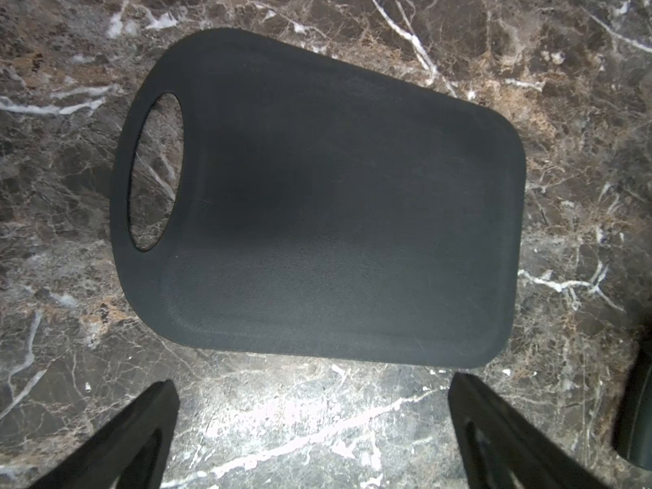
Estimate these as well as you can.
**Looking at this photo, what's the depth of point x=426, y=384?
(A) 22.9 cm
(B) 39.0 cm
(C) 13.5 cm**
A

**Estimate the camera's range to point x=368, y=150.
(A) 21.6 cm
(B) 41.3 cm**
A

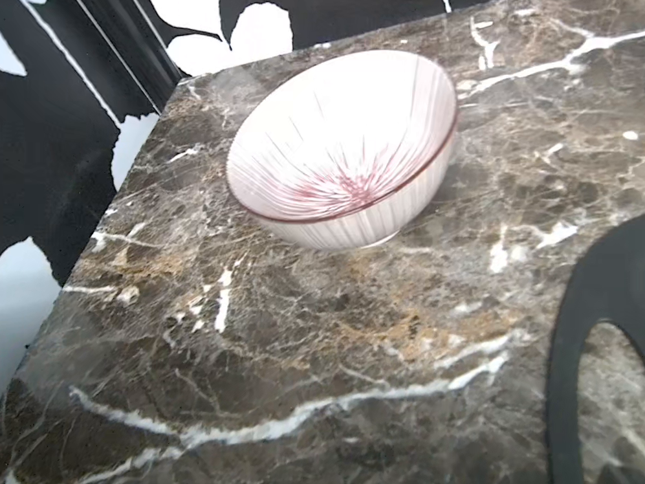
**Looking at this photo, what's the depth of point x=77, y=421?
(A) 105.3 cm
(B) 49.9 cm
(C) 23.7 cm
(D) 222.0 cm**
C

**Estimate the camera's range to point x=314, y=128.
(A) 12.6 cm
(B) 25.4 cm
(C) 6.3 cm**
B

